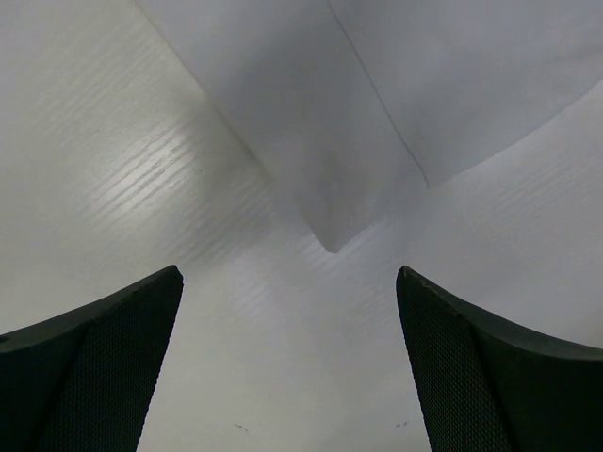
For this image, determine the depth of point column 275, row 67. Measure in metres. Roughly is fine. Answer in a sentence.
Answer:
Measured from the camera, point column 275, row 67 is 0.17 metres away.
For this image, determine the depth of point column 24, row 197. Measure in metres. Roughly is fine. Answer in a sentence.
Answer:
Seen from the camera, point column 24, row 197 lies at a depth of 0.18 metres.
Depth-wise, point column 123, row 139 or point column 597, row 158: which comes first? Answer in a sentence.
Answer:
For point column 123, row 139 versus point column 597, row 158, closer to the camera is point column 123, row 139.
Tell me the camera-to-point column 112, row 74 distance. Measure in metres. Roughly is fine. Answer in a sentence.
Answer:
The camera is separated from point column 112, row 74 by 0.16 metres.
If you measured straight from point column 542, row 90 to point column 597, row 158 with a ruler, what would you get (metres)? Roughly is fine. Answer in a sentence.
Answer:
The distance from point column 542, row 90 to point column 597, row 158 is 0.06 metres.
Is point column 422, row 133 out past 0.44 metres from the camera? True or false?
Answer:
false
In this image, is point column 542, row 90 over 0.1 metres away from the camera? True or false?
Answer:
true
